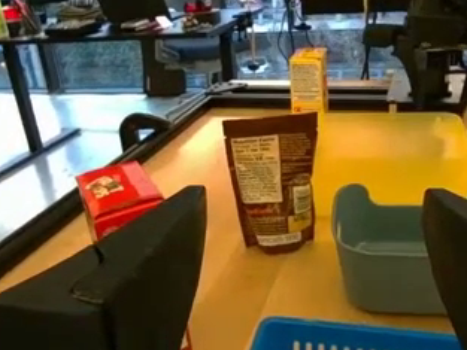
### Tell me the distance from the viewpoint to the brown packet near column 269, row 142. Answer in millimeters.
402

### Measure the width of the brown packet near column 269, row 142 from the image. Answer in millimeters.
67

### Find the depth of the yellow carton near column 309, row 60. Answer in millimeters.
596

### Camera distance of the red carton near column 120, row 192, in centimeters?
29.3

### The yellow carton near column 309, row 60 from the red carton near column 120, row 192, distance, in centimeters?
35.5

